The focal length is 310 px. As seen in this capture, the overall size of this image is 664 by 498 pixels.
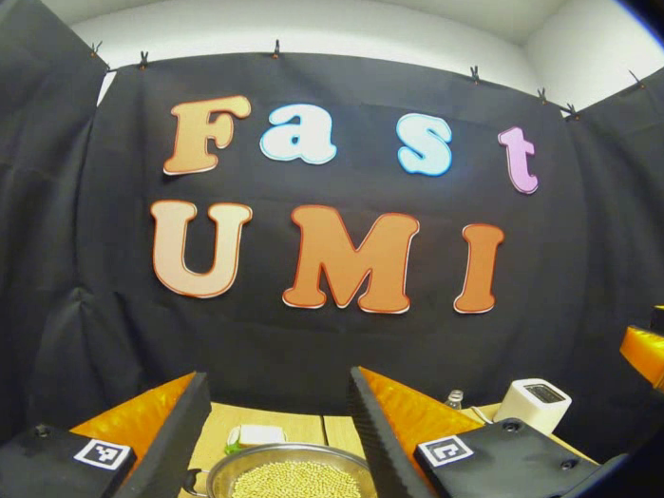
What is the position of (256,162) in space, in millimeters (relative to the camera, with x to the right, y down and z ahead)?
(-199, -264, 770)

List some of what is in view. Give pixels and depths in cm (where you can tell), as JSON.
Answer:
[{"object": "pot", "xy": [295, 488]}, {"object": "white boxy appliance", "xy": [533, 405]}, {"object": "small white-and-green pack", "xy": [253, 437]}, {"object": "table", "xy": [341, 433], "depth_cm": 61.5}]

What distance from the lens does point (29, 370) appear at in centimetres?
44.8

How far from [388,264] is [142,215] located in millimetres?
718

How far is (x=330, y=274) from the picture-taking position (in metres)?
0.784

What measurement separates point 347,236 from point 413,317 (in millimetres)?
321

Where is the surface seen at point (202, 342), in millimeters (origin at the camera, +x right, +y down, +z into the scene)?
(-354, 309, 771)

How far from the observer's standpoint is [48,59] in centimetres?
43.2

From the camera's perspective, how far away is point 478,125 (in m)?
0.823

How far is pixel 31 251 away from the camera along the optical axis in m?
0.511

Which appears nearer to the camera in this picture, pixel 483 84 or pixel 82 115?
pixel 82 115

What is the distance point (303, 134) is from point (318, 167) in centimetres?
11.8

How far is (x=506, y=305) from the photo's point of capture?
85.2cm

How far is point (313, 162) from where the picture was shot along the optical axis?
0.785 meters

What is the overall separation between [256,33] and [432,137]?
0.783m

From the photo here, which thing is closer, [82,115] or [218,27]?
[82,115]

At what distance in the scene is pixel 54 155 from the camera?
0.574 m
